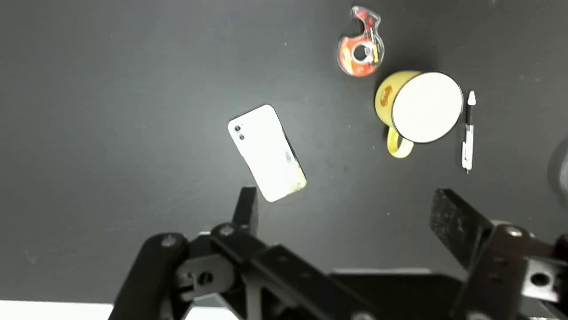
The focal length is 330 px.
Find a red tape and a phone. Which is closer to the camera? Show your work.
Red tape: at (367, 37), depth ≈ 46.2 cm
Phone: at (268, 151), depth ≈ 51.5 cm
Compare the depths: 46.2 < 51.5
Answer: red tape
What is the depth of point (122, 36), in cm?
44.5
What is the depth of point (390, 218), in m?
0.581
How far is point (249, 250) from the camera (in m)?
0.102
